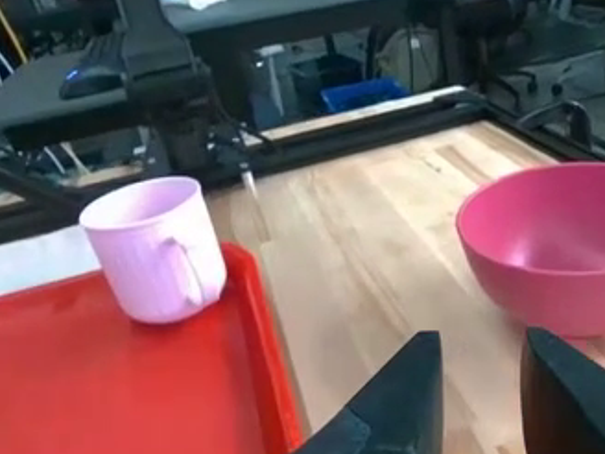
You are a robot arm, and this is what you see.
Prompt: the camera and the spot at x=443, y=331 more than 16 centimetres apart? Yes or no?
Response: yes

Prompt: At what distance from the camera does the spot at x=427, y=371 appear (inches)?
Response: 3.2 inches

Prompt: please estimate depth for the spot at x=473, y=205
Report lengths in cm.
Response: 39.6 centimetres

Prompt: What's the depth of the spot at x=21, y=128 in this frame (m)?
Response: 1.032 metres

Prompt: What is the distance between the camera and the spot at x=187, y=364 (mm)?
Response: 428 millimetres

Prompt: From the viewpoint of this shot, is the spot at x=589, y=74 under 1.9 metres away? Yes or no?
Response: no

